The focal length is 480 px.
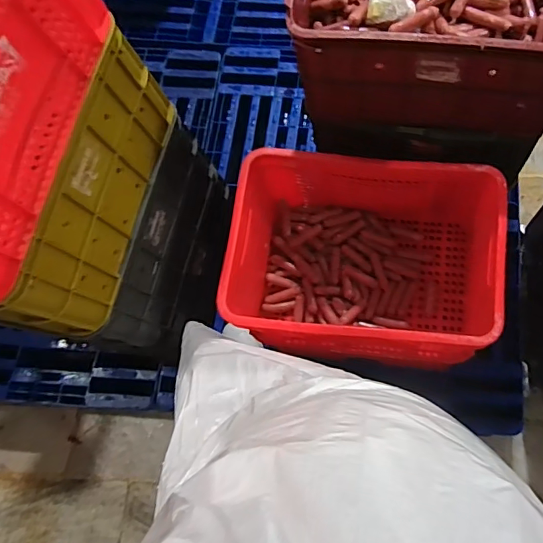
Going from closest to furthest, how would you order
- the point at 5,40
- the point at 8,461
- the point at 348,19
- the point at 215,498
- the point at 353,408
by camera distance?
1. the point at 215,498
2. the point at 353,408
3. the point at 5,40
4. the point at 348,19
5. the point at 8,461

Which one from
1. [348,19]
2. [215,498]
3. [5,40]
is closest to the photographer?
[215,498]

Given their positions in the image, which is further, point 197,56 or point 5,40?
point 197,56

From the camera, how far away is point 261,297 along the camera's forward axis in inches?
43.73

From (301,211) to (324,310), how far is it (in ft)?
0.783

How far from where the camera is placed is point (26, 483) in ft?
5.188

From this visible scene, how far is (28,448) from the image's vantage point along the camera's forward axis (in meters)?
1.591

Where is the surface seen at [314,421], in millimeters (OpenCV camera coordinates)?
(42, 132, 430)

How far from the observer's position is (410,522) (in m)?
0.298

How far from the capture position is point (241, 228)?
95.2 cm

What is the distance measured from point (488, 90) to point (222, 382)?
688 millimetres

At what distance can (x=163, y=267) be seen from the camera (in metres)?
1.113

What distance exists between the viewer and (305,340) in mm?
1092

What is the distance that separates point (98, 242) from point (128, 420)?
2.759ft

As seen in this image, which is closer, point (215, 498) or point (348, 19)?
point (215, 498)

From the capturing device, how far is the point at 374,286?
1.063 metres

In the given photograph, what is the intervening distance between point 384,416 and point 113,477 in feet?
4.371

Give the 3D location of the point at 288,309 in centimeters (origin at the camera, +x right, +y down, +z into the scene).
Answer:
(4.8, 8.4, 110.1)

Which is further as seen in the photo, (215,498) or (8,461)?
(8,461)

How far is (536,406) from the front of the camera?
132.5cm

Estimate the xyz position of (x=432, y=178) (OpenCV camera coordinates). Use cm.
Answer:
(32.5, -18.5, 91.6)

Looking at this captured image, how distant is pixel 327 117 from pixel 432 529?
34.00 inches

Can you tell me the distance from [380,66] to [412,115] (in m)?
0.174
